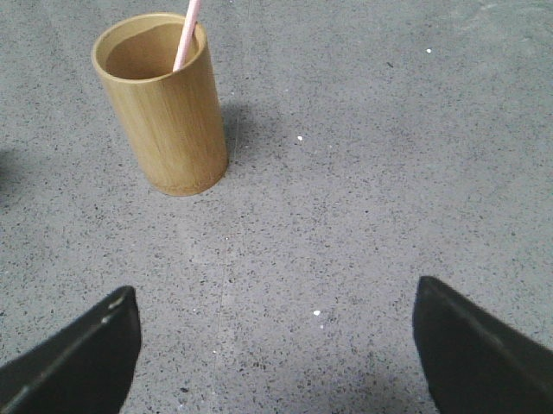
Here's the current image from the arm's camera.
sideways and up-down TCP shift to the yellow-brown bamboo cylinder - left: 81 millimeters, up: 24 millimeters
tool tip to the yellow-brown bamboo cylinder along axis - 202 millimeters
